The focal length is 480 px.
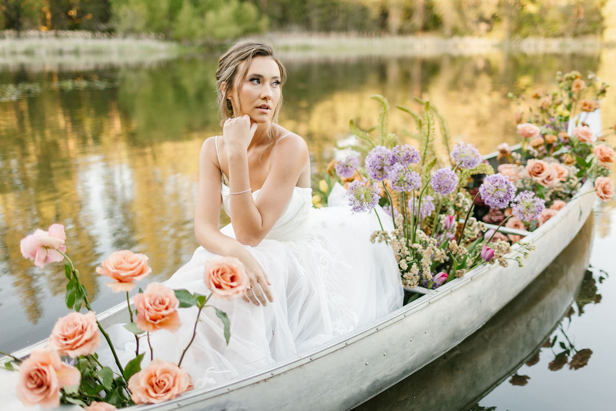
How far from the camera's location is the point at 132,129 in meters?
8.16

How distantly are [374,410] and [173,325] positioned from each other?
4.15 feet

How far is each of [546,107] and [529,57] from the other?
80.1 ft

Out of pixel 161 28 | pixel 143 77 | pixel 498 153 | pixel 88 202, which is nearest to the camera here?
pixel 498 153

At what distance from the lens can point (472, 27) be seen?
4459 cm

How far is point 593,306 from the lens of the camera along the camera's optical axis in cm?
302

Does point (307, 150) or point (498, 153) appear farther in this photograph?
point (498, 153)

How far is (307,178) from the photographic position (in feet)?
7.01

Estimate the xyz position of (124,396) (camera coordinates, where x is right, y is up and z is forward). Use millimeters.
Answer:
(-584, -608, 1532)

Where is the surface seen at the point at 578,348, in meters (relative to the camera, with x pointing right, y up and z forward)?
(1.47, -0.78, 2.63)

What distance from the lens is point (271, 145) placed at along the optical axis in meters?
2.03

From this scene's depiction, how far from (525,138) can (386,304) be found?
2.28 m

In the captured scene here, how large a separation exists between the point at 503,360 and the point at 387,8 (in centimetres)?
5074

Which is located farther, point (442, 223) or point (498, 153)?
point (498, 153)

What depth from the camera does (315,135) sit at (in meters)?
7.53

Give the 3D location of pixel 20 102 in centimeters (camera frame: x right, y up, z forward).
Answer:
(-619, 221, 1037)

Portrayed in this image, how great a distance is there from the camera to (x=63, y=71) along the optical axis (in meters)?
17.1

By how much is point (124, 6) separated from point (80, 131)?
2688 centimetres

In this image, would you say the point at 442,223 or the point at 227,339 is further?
the point at 442,223

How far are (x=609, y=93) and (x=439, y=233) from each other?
35.1 ft

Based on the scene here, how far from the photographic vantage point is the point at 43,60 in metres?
20.6

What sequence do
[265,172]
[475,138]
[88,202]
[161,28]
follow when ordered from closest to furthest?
[265,172], [88,202], [475,138], [161,28]

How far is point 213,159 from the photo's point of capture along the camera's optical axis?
2.02m
